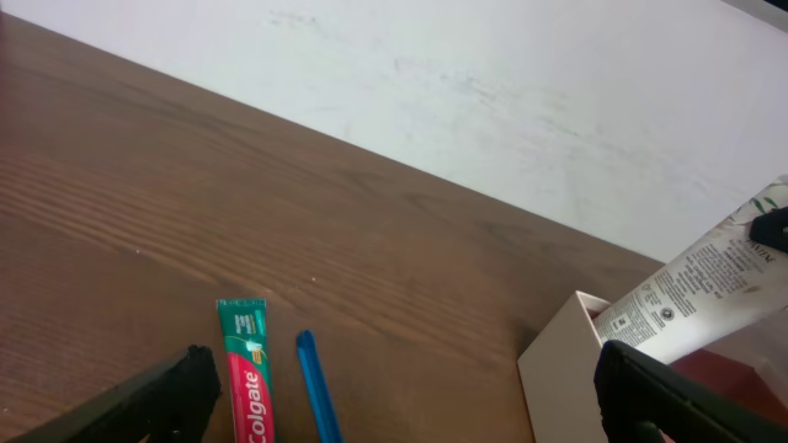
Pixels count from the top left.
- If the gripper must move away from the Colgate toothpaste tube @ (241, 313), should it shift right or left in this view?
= right
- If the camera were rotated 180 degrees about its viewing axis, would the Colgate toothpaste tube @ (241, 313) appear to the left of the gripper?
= no
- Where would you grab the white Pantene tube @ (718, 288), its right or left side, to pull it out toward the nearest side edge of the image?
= right
